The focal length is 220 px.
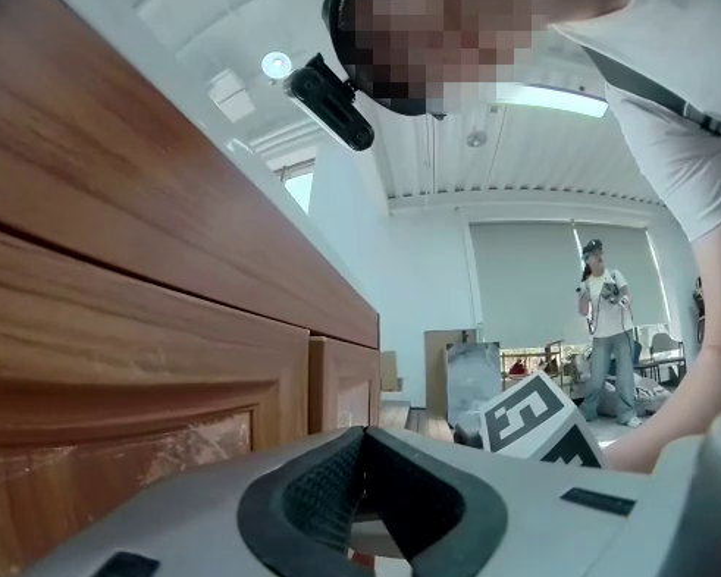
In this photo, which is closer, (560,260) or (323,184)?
(560,260)

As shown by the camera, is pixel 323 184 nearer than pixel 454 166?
No

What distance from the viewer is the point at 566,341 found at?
243.1cm

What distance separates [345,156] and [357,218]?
158.8cm

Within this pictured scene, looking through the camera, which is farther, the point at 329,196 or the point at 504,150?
the point at 329,196

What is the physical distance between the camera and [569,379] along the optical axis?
2122 mm

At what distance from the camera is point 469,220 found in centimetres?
321.5

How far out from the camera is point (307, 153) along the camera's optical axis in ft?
15.619

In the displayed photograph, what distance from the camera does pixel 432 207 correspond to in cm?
329.4

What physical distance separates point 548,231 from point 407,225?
7.612ft

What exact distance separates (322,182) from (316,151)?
3.513 ft

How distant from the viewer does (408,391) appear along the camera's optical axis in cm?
263.5

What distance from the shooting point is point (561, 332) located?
2.485 metres

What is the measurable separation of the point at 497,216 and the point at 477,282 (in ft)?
3.862

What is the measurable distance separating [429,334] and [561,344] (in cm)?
198.9

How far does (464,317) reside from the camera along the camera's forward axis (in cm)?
277.3

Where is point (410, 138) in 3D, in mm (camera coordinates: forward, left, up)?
(2457, -584, 1823)

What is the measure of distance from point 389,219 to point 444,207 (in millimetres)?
855

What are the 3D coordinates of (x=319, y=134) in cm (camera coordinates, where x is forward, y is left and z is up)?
(453.5, 90.3, 345.6)

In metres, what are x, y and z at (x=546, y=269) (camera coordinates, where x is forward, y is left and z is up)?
(2.798, -2.799, 0.378)

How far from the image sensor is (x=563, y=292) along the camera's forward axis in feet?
8.648
